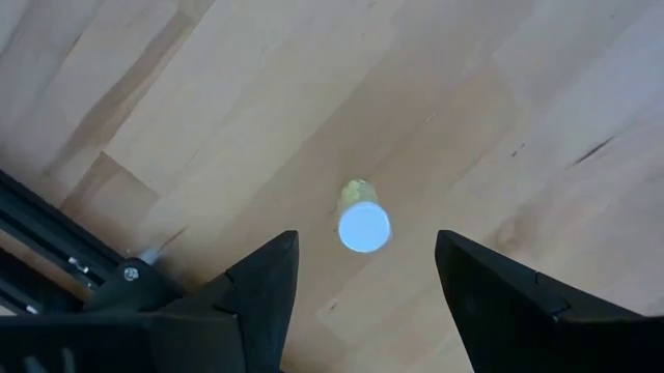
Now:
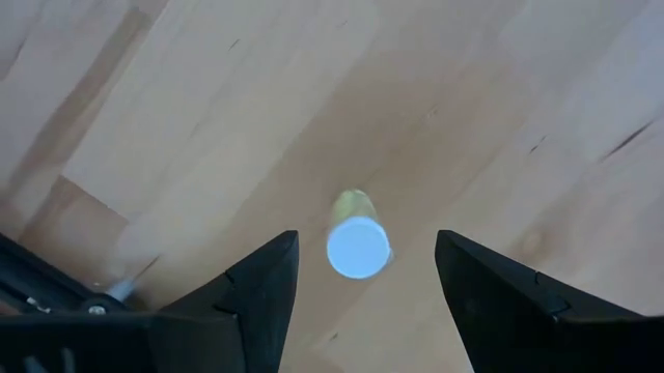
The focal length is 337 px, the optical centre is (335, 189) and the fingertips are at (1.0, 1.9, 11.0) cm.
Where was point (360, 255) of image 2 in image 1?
[366, 232]
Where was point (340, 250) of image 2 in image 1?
[350, 228]
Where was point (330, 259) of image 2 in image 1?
[340, 235]
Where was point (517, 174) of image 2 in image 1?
[499, 174]
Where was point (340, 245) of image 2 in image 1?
[351, 224]
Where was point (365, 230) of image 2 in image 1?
[371, 213]
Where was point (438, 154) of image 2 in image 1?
[434, 153]
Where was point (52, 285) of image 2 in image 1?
[90, 249]
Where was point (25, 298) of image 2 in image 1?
[67, 258]
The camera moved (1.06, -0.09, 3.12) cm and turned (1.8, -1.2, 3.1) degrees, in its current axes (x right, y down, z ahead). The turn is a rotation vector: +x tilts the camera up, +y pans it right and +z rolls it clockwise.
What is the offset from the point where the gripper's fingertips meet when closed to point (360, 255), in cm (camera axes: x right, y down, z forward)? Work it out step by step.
Match in image 1: (366, 232)
Lens distortion: small
With the camera's turn undone = (366, 232) rotated by (-1.8, 1.2, -3.1) degrees = (376, 241)
Shift in x = 376 - 360 = 16 px
Pixels from centre = 376 - 335 = 41 px
Depth = (focal length * move right - pixels from centre * move ahead) / shift = (337 * 1.06 - 41 * 3.12) / 16 = (357.22 - 127.92) / 16 = 229.3 / 16 = 14.3 cm
Right of the camera = (x - centre x) * depth / focal length = (360 - 335) * 14.3 / 337 = 1.1 cm
Down from the camera = (y - centre y) * depth / focal length = (255 - 189) * 14.3 / 337 = 2.8 cm
Offset = (right, down, depth) - fingertips = (1.1, 2.8, 14.3) - (1.0, 1.9, 11.0) = (0.1, 0.9, 3.3) cm
Would closing now pinch that exact spot? no
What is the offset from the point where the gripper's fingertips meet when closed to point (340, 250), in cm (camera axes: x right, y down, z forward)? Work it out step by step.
Match in image 1: (350, 228)
Lens distortion: small
With the camera's turn undone = (350, 228) rotated by (-1.8, 1.2, -3.1) degrees = (360, 238)
Shift in x = 360 - 340 = 20 px
Pixels from centre = 360 - 335 = 25 px
Depth = (focal length * move right - pixels from centre * move ahead) / shift = (337 * 1.06 - 25 * 3.12) / 20 = (357.22 - 78) / 20 = 279.22 / 20 = 14.0 cm
Right of the camera = (x - centre x) * depth / focal length = (340 - 335) * 14.0 / 337 = 0.2 cm
Down from the camera = (y - centre y) * depth / focal length = (250 - 189) * 14.0 / 337 = 2.5 cm
Offset = (right, down, depth) - fingertips = (0.2, 2.5, 14.0) - (1.0, 1.9, 11.0) = (-0.8, 0.6, 3.0) cm
Would closing now pinch that exact spot? no
